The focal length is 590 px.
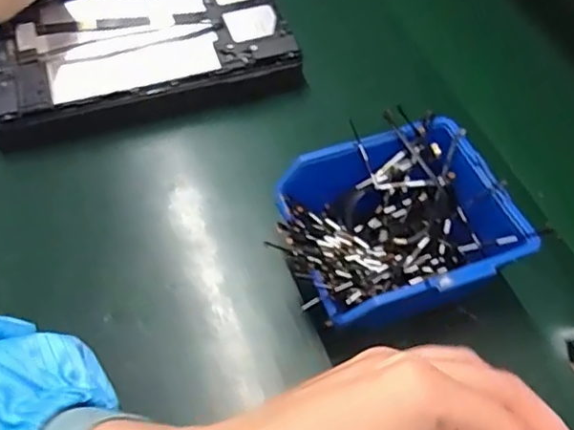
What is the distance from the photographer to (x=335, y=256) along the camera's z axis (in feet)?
1.151

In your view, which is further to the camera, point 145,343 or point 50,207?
point 50,207

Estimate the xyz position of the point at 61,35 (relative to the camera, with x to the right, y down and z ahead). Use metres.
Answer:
(-0.186, -0.143, 0.500)

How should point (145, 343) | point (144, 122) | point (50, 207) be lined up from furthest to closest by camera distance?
point (144, 122) > point (50, 207) > point (145, 343)

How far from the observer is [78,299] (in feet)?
1.243

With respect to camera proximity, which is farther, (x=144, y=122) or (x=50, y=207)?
(x=144, y=122)

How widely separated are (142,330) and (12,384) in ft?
0.498

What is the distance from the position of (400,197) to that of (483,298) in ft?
0.281

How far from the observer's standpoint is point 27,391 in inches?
8.49

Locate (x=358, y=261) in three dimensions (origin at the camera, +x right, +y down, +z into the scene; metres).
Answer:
(0.042, 0.029, 0.351)

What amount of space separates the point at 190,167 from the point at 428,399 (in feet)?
1.052

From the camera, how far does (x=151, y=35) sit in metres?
0.512

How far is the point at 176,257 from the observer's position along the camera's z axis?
402mm

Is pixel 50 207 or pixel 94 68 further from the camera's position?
pixel 94 68

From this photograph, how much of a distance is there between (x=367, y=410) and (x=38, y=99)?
15.23 inches

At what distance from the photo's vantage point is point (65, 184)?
444mm

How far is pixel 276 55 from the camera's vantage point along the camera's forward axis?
0.489 meters

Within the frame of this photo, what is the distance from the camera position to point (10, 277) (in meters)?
0.392

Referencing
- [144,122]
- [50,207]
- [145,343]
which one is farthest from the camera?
[144,122]

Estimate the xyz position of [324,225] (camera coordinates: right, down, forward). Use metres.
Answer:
(0.023, 0.009, 0.373)

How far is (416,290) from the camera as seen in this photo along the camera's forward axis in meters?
0.316

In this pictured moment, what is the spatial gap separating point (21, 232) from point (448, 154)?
0.971 feet

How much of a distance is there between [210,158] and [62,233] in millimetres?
124
